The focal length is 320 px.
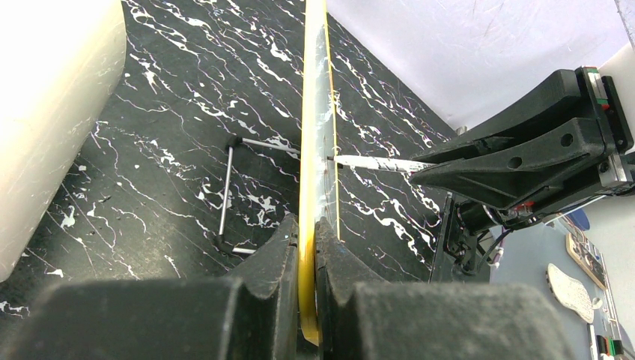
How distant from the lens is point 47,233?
281 mm

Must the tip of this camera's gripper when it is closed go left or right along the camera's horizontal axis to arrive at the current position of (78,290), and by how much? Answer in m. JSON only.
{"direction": "left", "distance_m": 0.021}

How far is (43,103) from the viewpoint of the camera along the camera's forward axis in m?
0.16

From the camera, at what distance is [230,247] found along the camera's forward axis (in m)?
0.36

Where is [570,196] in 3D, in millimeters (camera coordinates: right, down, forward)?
(173, 9, 214)

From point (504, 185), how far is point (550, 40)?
0.56m

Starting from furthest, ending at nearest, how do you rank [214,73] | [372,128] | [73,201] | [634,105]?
[372,128]
[214,73]
[73,201]
[634,105]

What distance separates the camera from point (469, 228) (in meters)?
0.59

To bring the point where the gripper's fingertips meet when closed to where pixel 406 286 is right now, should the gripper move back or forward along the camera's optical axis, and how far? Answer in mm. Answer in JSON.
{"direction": "back", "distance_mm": 117}

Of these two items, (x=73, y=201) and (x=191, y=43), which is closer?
(x=73, y=201)

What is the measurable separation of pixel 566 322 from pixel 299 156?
65.5 centimetres

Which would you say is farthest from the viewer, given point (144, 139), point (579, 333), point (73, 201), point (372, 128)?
point (579, 333)

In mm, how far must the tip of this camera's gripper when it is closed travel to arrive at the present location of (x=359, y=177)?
384

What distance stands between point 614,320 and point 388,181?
71.2 cm

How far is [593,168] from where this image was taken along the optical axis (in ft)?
0.63

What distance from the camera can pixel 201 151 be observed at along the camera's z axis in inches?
15.60

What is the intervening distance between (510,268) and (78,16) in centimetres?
74.0

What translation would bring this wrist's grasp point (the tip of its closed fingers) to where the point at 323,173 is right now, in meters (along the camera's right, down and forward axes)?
(0.008, -0.022, -0.004)

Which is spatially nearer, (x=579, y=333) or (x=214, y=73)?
(x=214, y=73)

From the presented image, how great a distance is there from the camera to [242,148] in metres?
0.43

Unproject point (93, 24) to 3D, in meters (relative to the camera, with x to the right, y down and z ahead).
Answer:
(-0.125, -0.091, 0.182)

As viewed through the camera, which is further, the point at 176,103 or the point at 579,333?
the point at 579,333

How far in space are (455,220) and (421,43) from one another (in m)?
0.40

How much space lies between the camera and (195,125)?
0.41 meters

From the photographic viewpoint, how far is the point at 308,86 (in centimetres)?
16.8

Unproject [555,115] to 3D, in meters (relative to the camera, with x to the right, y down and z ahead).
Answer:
(0.158, -0.044, 0.207)

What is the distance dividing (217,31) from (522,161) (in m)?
0.47
